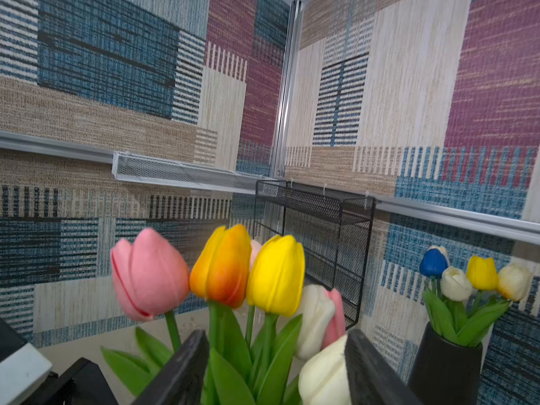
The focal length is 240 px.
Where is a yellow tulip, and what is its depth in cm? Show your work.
Location: (277, 278)
Edge pixels: (252, 268), (303, 279)
Apparent size = sqrt((303 - 252)**2 + (279 - 268)**2) = 52 px
Physical size ~ 2.9 cm
Depth = focal length * physical size / apparent size = 240 * 2.9 / 52 = 13.4 cm
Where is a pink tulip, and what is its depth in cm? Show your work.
Location: (149, 269)
Edge pixels: (133, 244), (166, 311)
Apparent size = sqrt((166 - 133)**2 + (311 - 244)**2) = 75 px
Physical size ~ 3.8 cm
Depth = focal length * physical size / apparent size = 240 * 3.8 / 75 = 12.2 cm
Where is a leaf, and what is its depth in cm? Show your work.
Location: (236, 401)
Edge pixels: (216, 391), (246, 383)
Apparent size = sqrt((246 - 216)**2 + (391 - 383)**2) = 31 px
Physical size ~ 1.4 cm
Depth = focal length * physical size / apparent size = 240 * 1.4 / 31 = 10.8 cm
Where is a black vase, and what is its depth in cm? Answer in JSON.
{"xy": [447, 368], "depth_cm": 34.4}
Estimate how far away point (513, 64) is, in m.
0.398
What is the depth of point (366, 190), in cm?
61.3
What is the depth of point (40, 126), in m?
0.490
